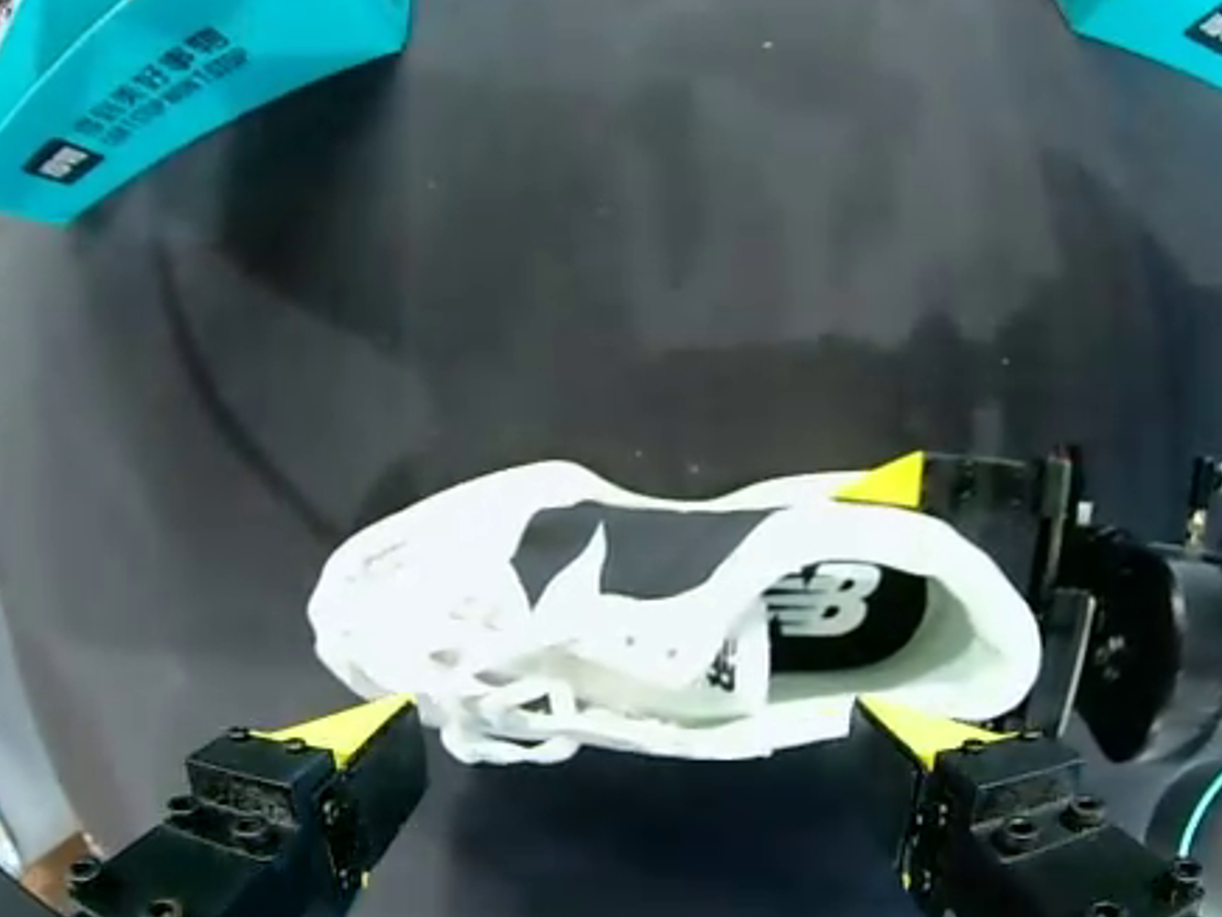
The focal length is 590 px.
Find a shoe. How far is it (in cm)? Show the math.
Location: (559, 609)
Opposite edges: (674, 503), (674, 755)
Span in the image = 755 - 503 = 252 px
True span: about 8.6 cm
Depth = focal length * true span / span in the image = 590 * 8.6 / 252 = 20.1 cm
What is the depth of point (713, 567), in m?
0.183
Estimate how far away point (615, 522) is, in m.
0.209
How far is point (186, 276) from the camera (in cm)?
28.0
